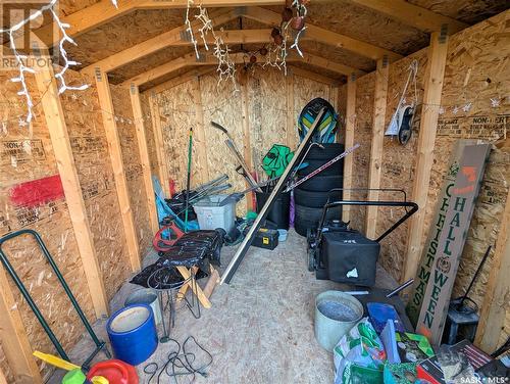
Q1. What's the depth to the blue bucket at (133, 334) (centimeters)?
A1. 151.1 cm

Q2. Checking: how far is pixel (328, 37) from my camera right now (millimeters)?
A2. 1943 mm

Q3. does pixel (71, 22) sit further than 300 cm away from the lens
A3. no

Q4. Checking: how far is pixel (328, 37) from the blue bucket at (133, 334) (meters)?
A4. 2.298 m

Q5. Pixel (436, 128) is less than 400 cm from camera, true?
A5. yes

